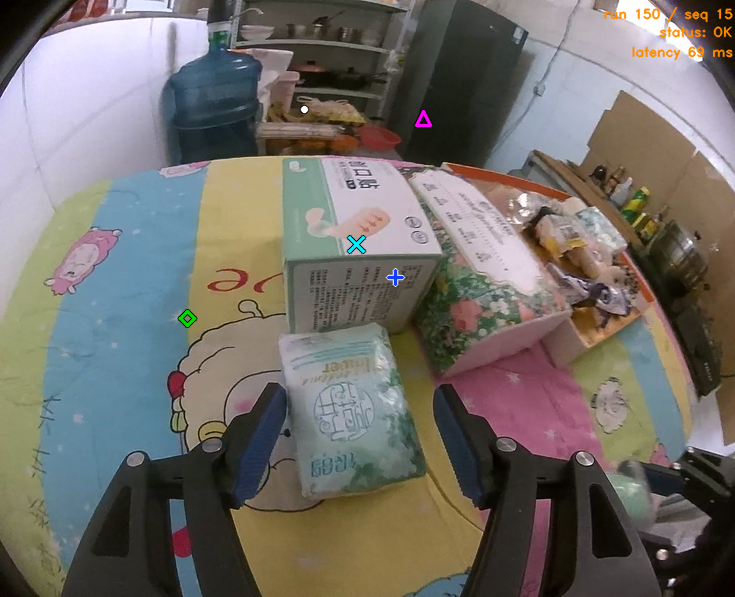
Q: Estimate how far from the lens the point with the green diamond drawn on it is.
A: Roughly 14.5 cm
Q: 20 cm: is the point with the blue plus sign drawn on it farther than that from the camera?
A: No
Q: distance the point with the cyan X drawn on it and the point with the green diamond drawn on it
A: Roughly 11.2 cm
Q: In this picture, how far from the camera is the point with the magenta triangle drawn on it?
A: Roughly 147.2 cm
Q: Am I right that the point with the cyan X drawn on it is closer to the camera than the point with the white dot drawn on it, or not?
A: Yes
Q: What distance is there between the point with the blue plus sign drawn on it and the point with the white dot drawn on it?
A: Roughly 129.8 cm
